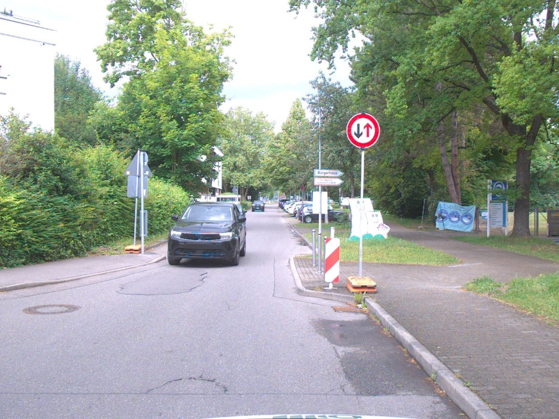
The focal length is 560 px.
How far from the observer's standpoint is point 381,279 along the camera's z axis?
11780 millimetres

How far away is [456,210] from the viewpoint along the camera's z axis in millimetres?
37963

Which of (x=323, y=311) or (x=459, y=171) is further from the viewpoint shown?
(x=459, y=171)

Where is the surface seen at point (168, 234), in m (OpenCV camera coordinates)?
(-4.62, 0.98, 23.62)

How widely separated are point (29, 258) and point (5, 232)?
45.2 inches

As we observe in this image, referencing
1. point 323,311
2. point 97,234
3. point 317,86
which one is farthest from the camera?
point 317,86

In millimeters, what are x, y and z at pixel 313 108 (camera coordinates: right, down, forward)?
(1648, -4713, 27602)

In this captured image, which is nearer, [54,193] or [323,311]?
[323,311]

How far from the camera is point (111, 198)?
18158 millimetres

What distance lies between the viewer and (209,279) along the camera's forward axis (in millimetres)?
12252

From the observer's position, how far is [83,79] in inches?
1526

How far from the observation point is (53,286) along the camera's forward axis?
10.8 metres

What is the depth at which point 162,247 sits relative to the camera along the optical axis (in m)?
20.4

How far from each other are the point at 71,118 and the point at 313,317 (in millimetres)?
28720

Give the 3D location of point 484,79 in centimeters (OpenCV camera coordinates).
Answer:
(845, -511, 2307)

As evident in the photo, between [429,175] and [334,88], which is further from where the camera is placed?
[429,175]

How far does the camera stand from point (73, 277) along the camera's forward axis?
1177 cm

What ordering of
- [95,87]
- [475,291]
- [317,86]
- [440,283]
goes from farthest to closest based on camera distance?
[95,87] > [317,86] > [440,283] > [475,291]

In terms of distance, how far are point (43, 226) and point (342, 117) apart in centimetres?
1632

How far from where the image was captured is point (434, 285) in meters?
10.6

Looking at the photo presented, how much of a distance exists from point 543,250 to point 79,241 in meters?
17.1

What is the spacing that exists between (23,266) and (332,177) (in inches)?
639

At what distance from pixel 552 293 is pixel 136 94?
88.9 feet
